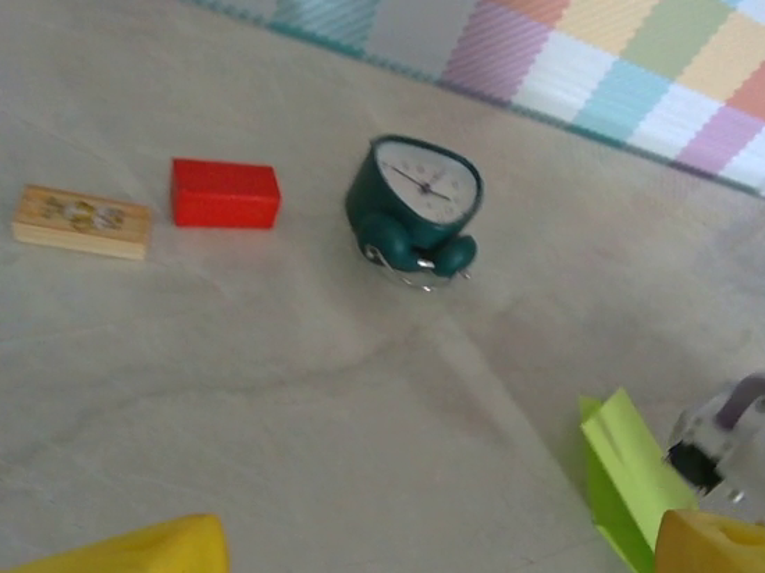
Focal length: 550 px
[request] how to center the jaws on the little wooden block at (74, 221)? left or right, up or down, how much
Answer in millimetres.
[reply] left: 191, up: 1
[request] Estimate the straight-line distance from the gripper tips to the teal clock at (413, 198). Answer in millimetres. Number only.
[reply] 294
[request] whats the distance to the paper at (633, 486) from the gripper fingers
Answer in millimetres. Number only.
[reply] 295
[request] If the gripper moves 400 millimeters in the direction it points, is it still short of the little wooden block at (74, 221), or not? Return a boolean.
[reply] false
